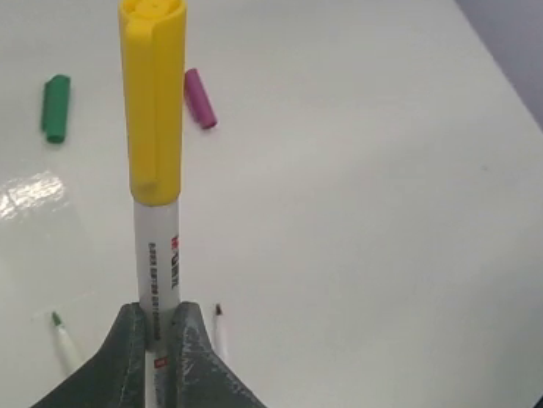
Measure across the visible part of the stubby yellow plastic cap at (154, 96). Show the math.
True size ≈ 1.0 cm
Edges: (125, 96), (181, 96)
Apparent size = 181 − 125 = 56 px
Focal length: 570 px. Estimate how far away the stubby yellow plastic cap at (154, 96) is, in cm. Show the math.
Depth = focal length × true size / apparent size = 570 × 1.0 / 56 = 10.2 cm
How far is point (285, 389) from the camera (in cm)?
32.8
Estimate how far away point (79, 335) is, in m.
0.286
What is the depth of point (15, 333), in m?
0.272
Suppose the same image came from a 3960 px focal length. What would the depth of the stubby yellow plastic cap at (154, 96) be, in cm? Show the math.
Depth = focal length × true size / apparent size = 3960 × 1.0 / 56 = 70.7 cm
